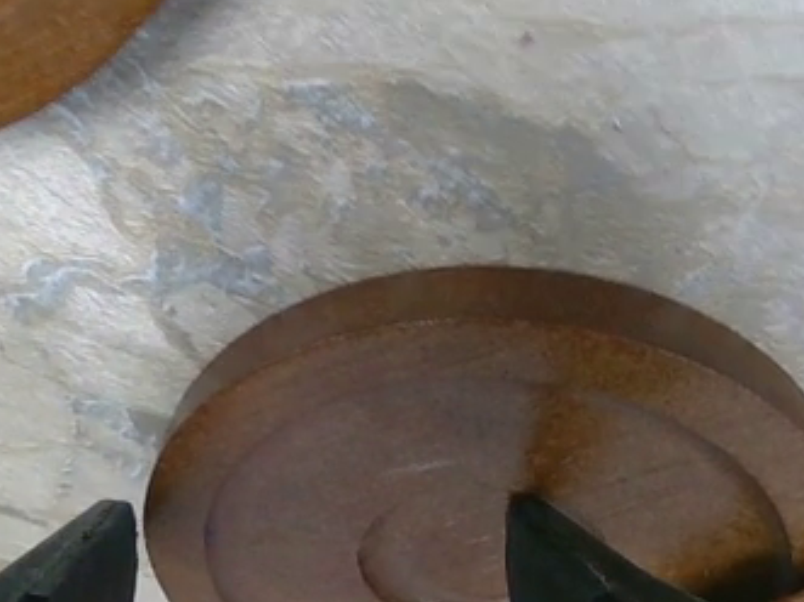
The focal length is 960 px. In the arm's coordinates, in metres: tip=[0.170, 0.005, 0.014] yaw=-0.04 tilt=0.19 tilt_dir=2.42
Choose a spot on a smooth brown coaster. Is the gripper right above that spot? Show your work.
Smooth brown coaster: at (346, 452)
Going straight down, the gripper lands at: (319, 516)
Offset right in the image ≈ 0.004 m
Offset up in the image ≈ 0.018 m
Image right, in the arm's axes = (cos(yaw), sin(yaw)) = (cos(-0.04), sin(-0.04)) = (0.999, -0.040)
Image up, in the arm's axes = (-sin(yaw), cos(yaw)) = (0.040, 0.999)
Move = offset right · image right + offset up · image up = 0.004 · (0.999, -0.040) + 0.018 · (0.040, 0.999) = (0.005, 0.018) m
Goal = tip + move = (0.170, 0.005) + (0.005, 0.018) = (0.175, 0.023) m
Distance to move = √(0.005² + 0.018²) = 0.019 m
Lined up (within 0.02 m)? 0.019 < 0.02, so yes
